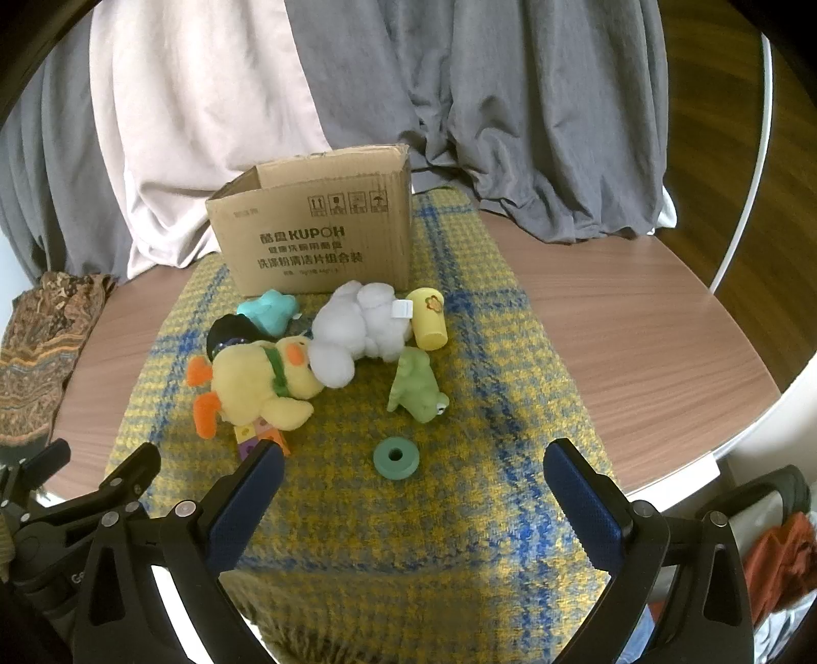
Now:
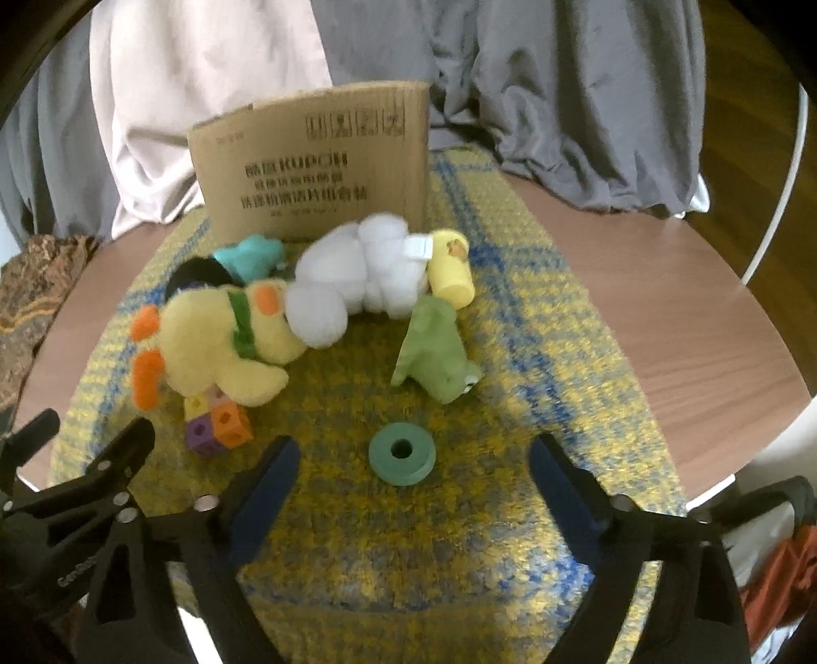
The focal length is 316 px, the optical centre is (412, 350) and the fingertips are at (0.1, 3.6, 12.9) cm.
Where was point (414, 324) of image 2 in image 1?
[400, 370]
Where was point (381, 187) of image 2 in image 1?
[373, 252]
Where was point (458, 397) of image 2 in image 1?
[433, 418]
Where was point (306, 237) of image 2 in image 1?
[314, 291]
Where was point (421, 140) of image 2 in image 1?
[402, 213]
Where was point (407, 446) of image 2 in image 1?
[399, 452]
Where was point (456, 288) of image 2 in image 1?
[433, 335]
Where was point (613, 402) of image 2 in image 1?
[556, 416]
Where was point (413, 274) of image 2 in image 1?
[399, 330]
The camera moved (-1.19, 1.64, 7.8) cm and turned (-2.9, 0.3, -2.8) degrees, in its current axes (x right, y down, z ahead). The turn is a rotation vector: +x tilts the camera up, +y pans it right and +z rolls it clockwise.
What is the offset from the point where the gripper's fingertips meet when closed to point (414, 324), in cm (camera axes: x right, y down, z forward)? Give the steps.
Match in image 1: (400, 370)
Lens distortion: small
Corrected for the turn = (400, 370) rotated by (2.9, -0.3, 2.8) degrees = (398, 353)
Parallax in y = 353 - 324 = 29 px
Pixels from centre = 353 - 350 = 3 px
Depth = (focal length × move down - pixels from centre × move ahead) / parallax = (316 × 1.64 - 3 × 7.8) / 29 = (518.24 - 23.4) / 29 = 494.84 / 29 = 17.1 cm
Right of the camera = (x - centre x) × depth / focal length = (414 - 412) × 17.1 / 316 = 0.1 cm
Down from the camera = (y - centre y) × depth / focal length = (324 - 350) × 17.1 / 316 = -1.4 cm
Offset = (right, down, depth) - fingertips = (0.1, -1.4, 17.1) - (0.1, 3.6, 12.9) = (0.0, -5.0, 4.2) cm
Would closing now pinch that exact spot? no
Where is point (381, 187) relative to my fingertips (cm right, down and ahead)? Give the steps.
Match in image 1: (373, 252)
Lens distortion: too large to triangulate
Depth by eye ≈ 24.7 cm
Right of the camera ≈ -2.7 cm
Down from the camera ≈ -14.2 cm
Offset = (right, down, depth) - fingertips = (-2.7, -14.2, 24.7) - (0.1, 3.6, 12.9) = (-2.8, -17.8, 11.8) cm
Would closing now pinch that exact spot? no
